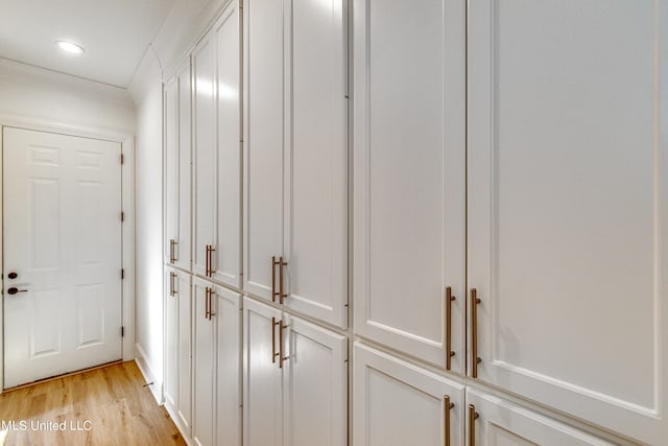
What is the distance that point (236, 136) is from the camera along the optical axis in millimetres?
1493

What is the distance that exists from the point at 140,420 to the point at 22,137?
2.55 m

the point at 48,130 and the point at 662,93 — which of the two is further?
the point at 48,130

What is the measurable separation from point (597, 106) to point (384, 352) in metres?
0.70

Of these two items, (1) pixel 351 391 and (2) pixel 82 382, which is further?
(2) pixel 82 382

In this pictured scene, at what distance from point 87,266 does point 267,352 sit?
2753 millimetres

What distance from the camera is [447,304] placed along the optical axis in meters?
0.69

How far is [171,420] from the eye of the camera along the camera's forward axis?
2.36m

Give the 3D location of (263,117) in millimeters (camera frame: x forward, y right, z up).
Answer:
(1306, -289, 433)

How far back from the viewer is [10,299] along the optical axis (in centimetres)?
270

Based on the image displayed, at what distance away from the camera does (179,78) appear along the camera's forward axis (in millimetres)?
2176

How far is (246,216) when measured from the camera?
1.41 meters

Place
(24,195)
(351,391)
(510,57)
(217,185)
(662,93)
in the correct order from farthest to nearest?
(24,195), (217,185), (351,391), (510,57), (662,93)

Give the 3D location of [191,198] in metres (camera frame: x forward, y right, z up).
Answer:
(1.98, -0.89, 0.15)

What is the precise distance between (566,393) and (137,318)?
3.77 metres

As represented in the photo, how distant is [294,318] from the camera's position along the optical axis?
116 cm

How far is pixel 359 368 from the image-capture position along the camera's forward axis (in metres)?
0.92

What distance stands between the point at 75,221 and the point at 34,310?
2.74 feet

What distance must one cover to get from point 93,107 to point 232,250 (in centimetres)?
272

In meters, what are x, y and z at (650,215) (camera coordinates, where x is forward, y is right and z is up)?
(0.46, 0.46, 0.01)

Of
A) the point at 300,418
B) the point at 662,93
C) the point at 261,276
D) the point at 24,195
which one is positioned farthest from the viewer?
the point at 24,195

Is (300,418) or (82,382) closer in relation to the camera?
(300,418)

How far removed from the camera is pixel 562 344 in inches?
21.7
